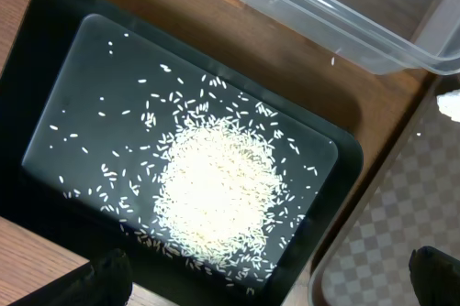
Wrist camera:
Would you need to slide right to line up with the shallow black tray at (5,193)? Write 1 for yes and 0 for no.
0
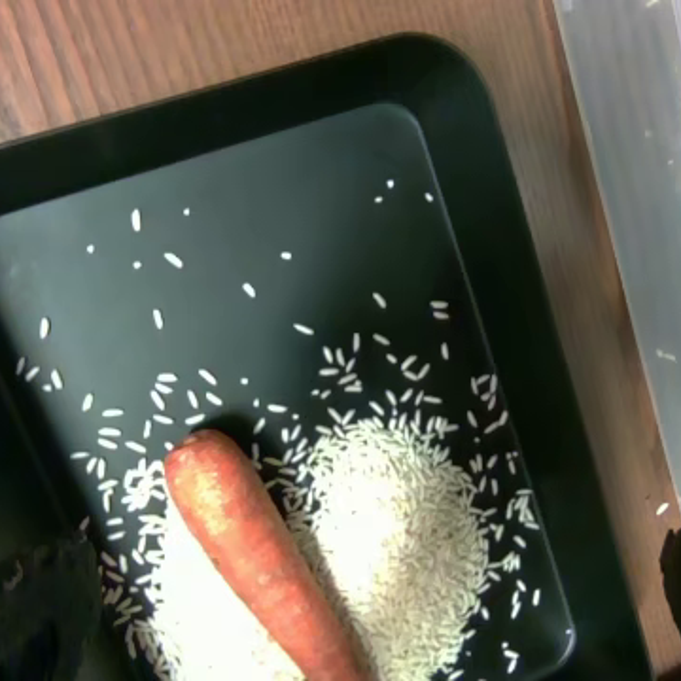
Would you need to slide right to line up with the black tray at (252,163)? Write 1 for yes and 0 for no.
0
